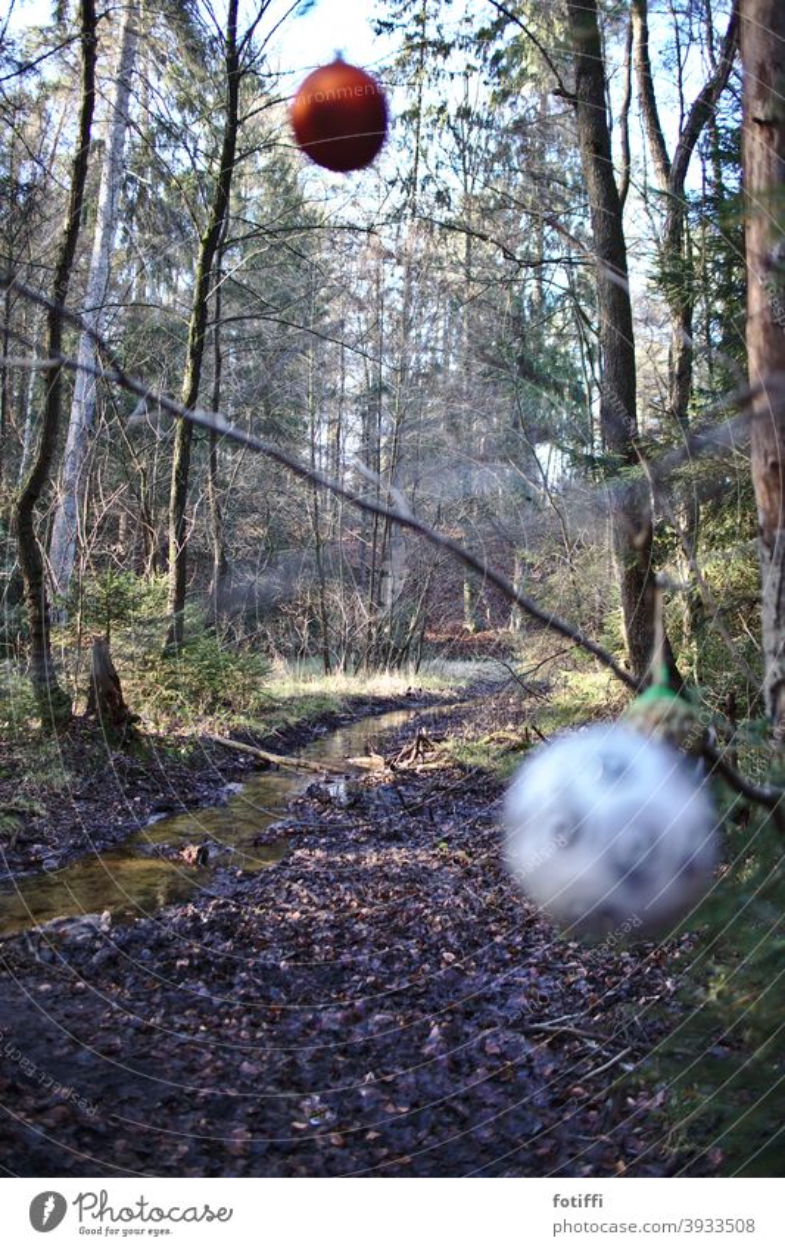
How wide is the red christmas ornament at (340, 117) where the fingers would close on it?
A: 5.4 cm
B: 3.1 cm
A
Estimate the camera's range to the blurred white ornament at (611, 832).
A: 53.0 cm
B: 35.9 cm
B
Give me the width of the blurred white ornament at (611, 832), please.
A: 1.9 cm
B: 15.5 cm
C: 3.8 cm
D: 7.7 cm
D
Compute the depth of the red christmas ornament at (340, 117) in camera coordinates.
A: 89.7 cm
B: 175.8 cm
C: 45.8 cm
C
